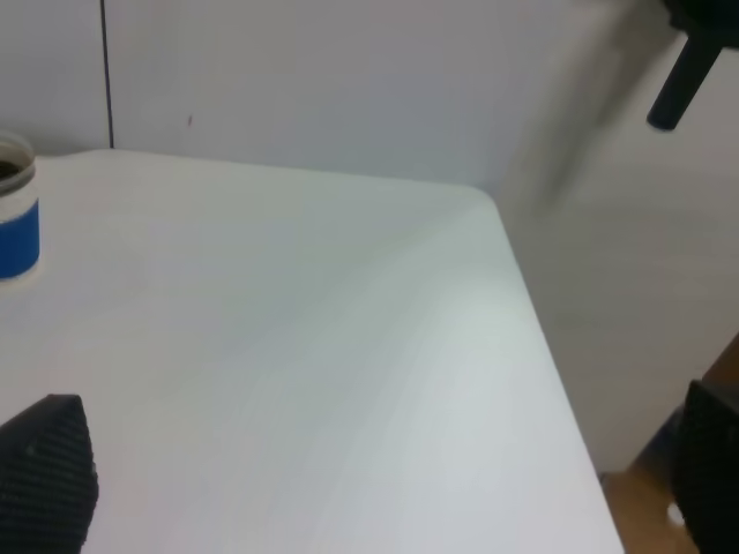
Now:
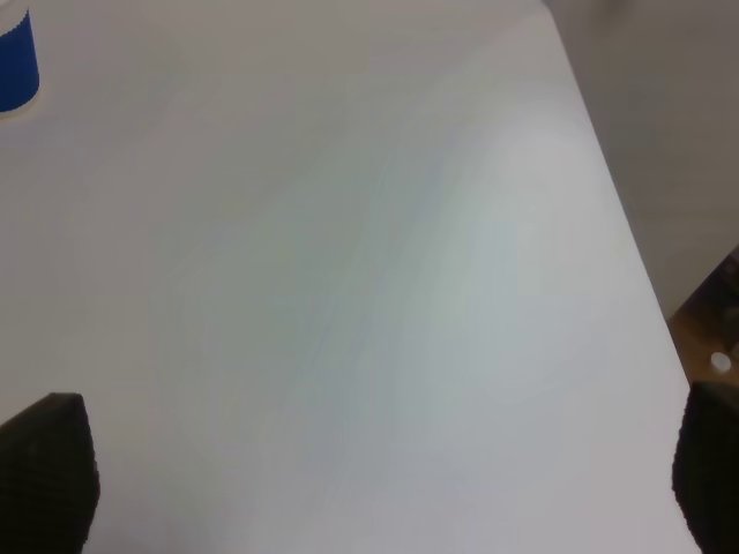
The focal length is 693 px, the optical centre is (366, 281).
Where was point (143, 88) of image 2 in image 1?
[132, 258]
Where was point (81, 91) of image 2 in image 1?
[76, 261]
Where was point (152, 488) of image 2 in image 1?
out of view
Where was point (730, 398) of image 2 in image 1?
on the gripper
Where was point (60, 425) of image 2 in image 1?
on the gripper
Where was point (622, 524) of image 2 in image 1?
out of view
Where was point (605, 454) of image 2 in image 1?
out of view
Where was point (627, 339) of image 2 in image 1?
[563, 499]
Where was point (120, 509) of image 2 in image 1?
out of view
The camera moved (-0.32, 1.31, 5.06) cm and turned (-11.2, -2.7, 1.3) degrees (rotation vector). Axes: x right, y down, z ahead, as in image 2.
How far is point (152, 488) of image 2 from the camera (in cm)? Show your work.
Same point in image 1: out of view, so can't triangulate
Estimated depth ≈ 30.7 cm
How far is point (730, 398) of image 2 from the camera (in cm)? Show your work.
Same point in image 1: it moves with the camera, so can't triangulate
Estimated depth ≈ 11.1 cm
